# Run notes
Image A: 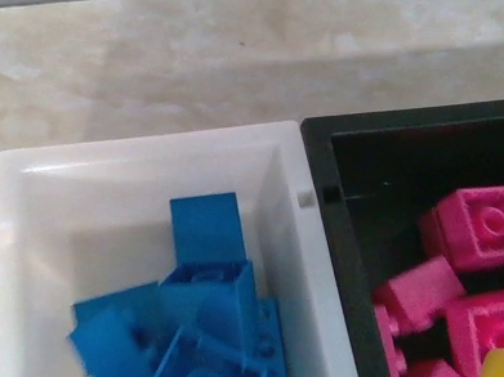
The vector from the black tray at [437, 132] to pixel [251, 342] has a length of 118 millimeters.
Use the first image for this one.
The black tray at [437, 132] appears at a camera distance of 220 millimeters.
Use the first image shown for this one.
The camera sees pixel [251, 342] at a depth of 205 millimeters.
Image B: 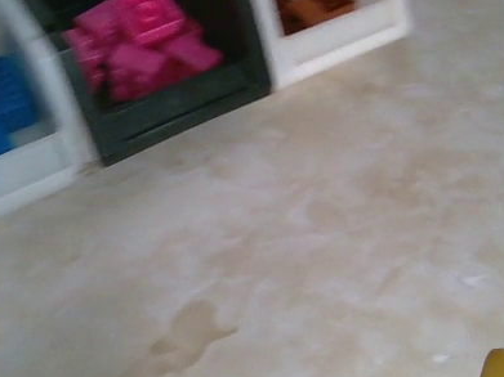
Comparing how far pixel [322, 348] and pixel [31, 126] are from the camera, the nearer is pixel [322, 348].
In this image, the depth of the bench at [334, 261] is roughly 290 millimeters.
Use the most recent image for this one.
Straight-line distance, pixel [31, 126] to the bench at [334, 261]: 206 millimeters.
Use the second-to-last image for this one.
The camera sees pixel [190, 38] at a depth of 314 millimeters.
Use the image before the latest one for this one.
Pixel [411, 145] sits 226 millimeters from the camera.
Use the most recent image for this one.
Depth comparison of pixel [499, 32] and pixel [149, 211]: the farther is pixel [499, 32].
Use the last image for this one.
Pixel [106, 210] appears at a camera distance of 292 millimeters.
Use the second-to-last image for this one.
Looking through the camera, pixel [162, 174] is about 211 millimeters away.
